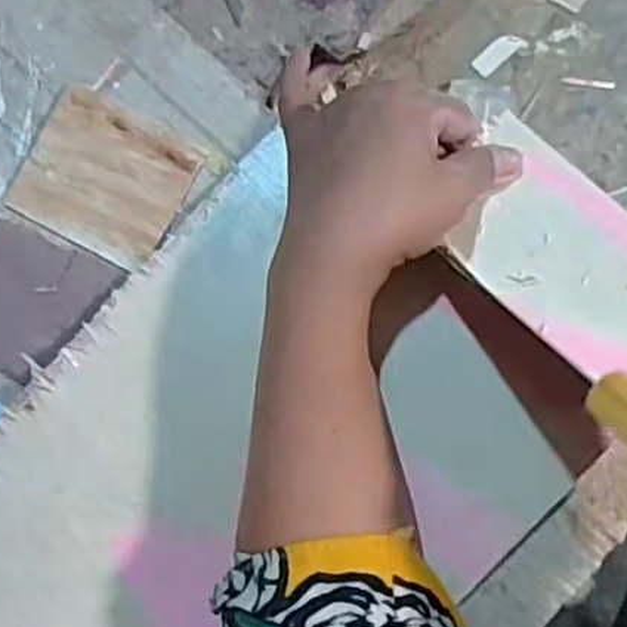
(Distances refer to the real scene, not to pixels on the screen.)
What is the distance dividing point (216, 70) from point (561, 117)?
773mm

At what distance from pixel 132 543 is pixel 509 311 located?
211mm

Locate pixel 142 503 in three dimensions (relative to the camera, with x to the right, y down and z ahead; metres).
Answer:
(-0.083, 0.091, 0.406)

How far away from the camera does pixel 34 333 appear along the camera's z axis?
41.9 centimetres

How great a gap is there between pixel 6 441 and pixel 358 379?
17.7 centimetres

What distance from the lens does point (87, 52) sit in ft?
1.415

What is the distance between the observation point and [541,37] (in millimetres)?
1112

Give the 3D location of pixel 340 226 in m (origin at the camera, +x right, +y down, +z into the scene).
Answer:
(0.011, -0.036, 0.356)

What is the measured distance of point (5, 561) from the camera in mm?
403

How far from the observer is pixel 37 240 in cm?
42.5

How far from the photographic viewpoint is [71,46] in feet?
1.419

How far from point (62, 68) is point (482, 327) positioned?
0.249 metres

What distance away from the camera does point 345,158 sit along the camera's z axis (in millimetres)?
369

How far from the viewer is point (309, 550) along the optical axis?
1.125ft

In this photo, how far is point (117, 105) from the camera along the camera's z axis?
0.429 m

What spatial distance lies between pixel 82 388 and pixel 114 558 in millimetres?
83

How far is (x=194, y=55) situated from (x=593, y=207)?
0.693ft

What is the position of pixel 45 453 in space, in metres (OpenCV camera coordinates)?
(-0.130, 0.068, 0.406)
